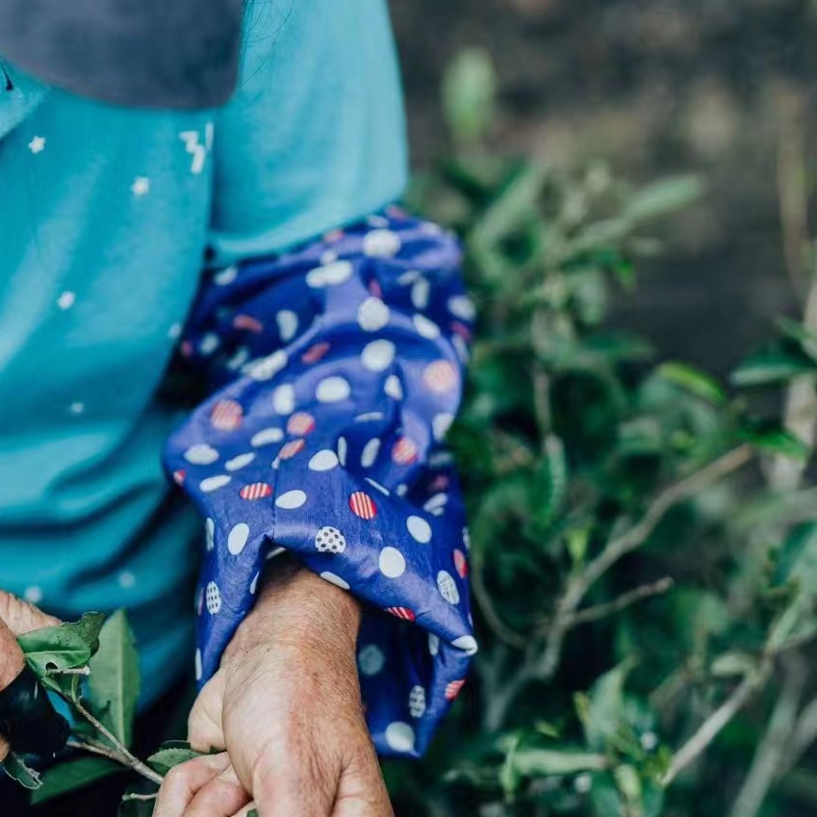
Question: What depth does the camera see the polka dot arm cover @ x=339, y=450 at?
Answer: 34.3 in

